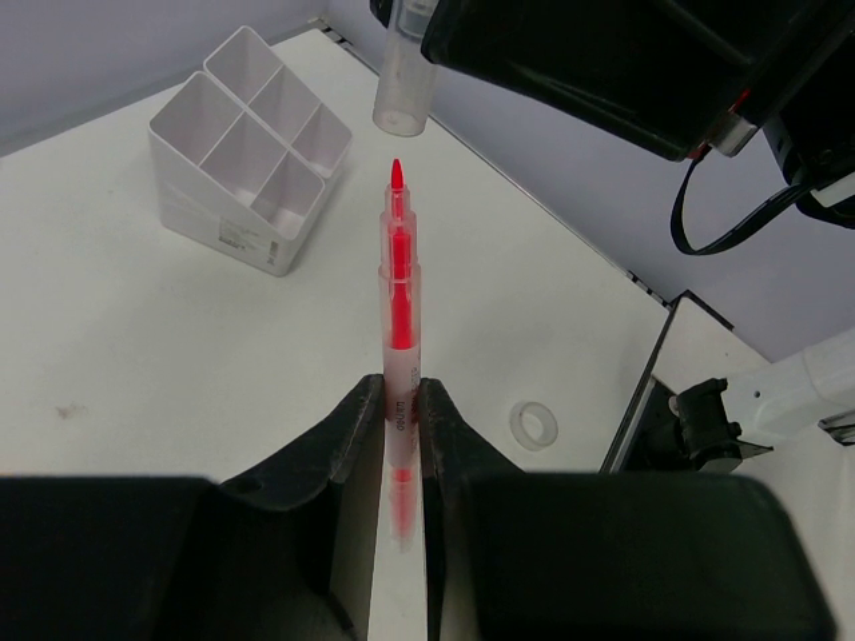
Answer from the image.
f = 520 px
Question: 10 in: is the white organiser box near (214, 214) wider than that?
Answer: no

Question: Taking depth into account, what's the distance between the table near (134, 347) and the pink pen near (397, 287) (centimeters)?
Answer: 44.5 cm

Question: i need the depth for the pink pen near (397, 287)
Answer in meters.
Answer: 0.119 m

